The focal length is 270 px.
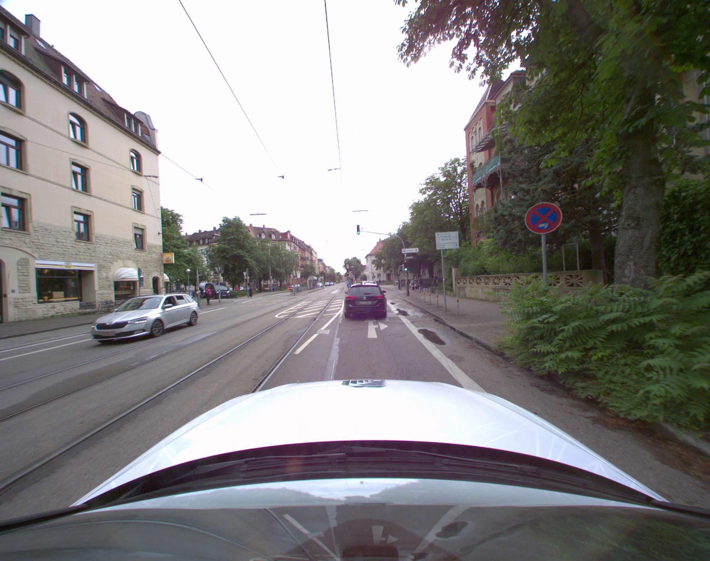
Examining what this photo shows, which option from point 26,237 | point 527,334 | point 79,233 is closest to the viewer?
point 527,334

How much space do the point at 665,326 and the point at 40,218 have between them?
26.7 metres

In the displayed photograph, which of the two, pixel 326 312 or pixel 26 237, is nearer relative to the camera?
pixel 326 312

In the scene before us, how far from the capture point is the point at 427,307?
13.8 metres

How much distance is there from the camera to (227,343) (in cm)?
705

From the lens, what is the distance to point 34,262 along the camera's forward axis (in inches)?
622

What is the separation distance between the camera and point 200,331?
936cm

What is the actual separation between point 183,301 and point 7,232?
42.5 feet

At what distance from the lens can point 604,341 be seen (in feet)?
11.8

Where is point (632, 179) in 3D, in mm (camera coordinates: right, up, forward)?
(3868, 1390, 3766)

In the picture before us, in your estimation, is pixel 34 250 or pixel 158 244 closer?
pixel 34 250

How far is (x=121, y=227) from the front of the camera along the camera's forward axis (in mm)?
21983

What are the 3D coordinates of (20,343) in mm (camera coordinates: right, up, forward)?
(-12878, -2427, 10085)

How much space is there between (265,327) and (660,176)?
9979 millimetres

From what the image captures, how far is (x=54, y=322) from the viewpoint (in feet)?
47.8

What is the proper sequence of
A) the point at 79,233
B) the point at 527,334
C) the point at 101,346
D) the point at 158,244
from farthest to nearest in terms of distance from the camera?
the point at 158,244 → the point at 79,233 → the point at 101,346 → the point at 527,334

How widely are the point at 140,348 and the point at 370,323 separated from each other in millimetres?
6820

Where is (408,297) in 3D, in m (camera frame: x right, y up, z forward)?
(4.18, -1.55, 22.71)

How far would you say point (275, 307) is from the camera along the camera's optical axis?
18437mm

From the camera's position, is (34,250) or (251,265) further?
(251,265)

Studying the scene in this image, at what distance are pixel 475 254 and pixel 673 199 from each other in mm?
13600

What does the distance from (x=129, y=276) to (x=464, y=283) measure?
25.8 meters

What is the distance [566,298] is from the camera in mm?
3883
